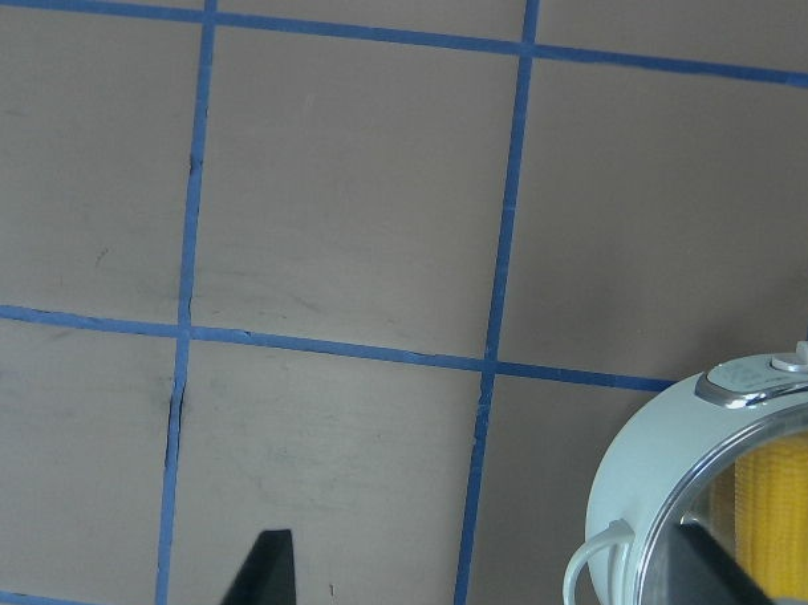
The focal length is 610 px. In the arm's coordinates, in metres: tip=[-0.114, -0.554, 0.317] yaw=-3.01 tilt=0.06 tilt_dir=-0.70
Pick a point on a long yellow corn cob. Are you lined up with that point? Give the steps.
Long yellow corn cob: at (779, 476)
Spot straight below the gripper: (460, 369)
Offset right in the picture ≈ 0.196 m
Offset up in the picture ≈ -0.055 m
Picture right, in the arm's axes = (cos(yaw), sin(yaw)) = (cos(-3.01), sin(-3.01)) = (-0.991, -0.131)
Picture up, in the arm's axes = (-sin(yaw), cos(yaw)) = (0.131, -0.991)
Move = offset right × picture right + offset up × picture up = 0.196 × (-0.991, -0.131) + (-0.055) × (0.131, -0.991) = (-0.201, 0.029) m
Goal = tip + move = (-0.114, -0.554) + (-0.201, 0.029) = (-0.315, -0.525) m
Distance to move = √((-0.201)² + 0.029²) = 0.203 m
Lined up (within 0.02 m)? 0.203 ≥ 0.02, so no
